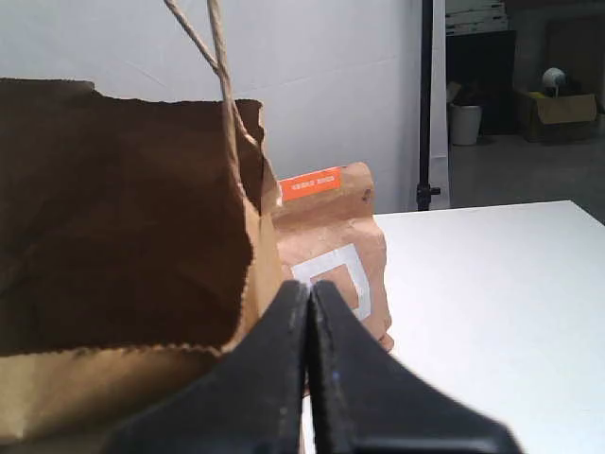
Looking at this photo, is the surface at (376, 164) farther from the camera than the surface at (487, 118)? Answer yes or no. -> No
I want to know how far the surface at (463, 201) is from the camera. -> The surface at (463, 201) sits 7.9 feet from the camera.
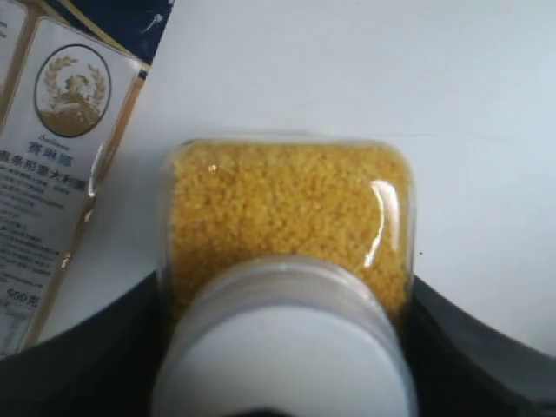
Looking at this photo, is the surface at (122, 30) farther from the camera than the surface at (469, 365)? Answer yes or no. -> Yes
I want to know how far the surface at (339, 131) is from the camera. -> The surface at (339, 131) sits 0.6 feet from the camera.
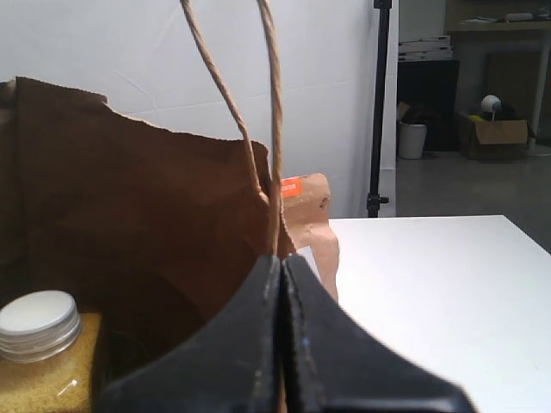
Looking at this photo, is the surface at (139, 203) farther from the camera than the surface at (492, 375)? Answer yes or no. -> No
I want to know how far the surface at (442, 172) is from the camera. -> The surface at (442, 172) sits 9.8 feet from the camera.
